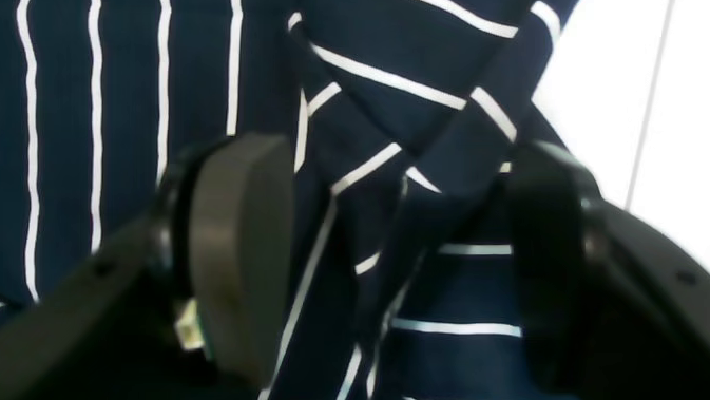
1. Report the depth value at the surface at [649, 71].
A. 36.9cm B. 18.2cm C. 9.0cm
B
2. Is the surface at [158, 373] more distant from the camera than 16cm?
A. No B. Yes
A
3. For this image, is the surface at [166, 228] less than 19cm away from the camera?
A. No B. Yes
B
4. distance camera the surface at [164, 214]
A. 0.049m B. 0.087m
B
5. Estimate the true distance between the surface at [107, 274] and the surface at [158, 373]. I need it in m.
0.016m
